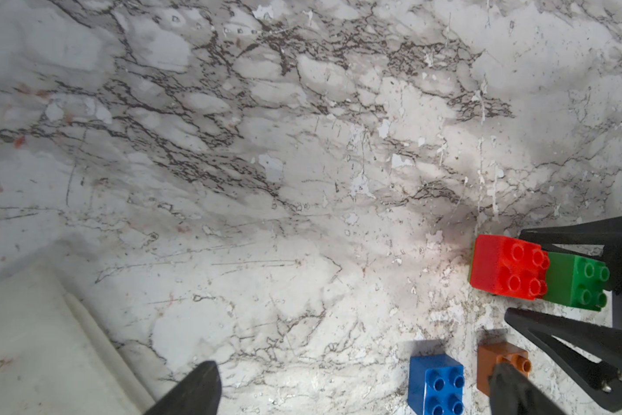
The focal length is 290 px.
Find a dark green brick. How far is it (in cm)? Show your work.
Position in the image: (577, 282)
Endpoints: (545, 277), (605, 285)
Span in the image = sqrt((605 - 545)^2 + (285 - 277)^2) = 61 px
Actual span ≈ 3.9 cm
Depth = focal length * actual span / span in the image = 290 * 3.9 / 61 = 18.5 cm
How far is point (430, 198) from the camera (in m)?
0.220
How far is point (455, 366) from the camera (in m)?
0.199
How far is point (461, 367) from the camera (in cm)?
20.1
